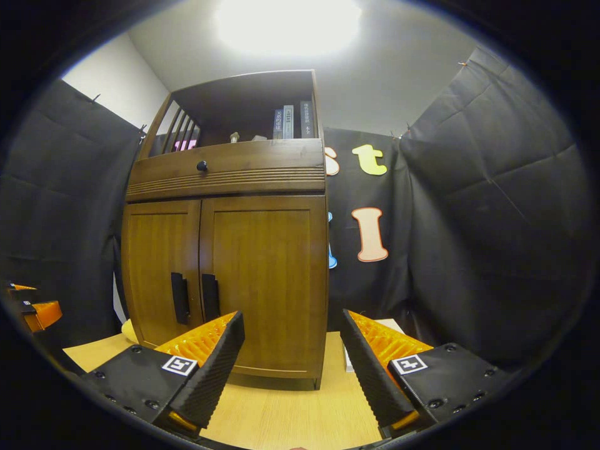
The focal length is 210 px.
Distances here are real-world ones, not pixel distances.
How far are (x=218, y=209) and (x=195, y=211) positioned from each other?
0.06 metres

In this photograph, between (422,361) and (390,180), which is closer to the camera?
(422,361)

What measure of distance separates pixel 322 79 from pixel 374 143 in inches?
28.33

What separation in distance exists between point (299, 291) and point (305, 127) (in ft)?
1.86

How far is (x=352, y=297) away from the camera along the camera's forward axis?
100.4cm

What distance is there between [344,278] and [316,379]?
679 millimetres

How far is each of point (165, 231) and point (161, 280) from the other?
0.14 meters

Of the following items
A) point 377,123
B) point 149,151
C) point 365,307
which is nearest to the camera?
point 149,151

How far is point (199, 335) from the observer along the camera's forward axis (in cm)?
9.5

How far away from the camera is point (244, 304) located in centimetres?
38.9

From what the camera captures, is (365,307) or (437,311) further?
(365,307)

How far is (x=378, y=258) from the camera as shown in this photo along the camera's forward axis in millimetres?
1029

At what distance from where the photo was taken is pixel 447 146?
0.66 m

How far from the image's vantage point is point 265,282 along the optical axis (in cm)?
39.3

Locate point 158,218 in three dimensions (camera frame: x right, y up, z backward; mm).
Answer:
(-357, 21, -414)

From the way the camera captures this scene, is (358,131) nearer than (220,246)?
No

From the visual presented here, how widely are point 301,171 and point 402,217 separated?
86.1 cm

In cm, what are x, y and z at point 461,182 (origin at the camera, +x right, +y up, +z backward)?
(66.1, 20.0, -60.3)

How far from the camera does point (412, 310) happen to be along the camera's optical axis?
90.6cm

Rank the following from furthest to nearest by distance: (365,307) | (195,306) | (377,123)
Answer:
1. (377,123)
2. (365,307)
3. (195,306)

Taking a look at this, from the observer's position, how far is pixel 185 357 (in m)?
0.07

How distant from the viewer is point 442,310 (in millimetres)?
661

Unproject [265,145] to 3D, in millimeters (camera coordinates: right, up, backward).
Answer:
(-81, 217, -444)
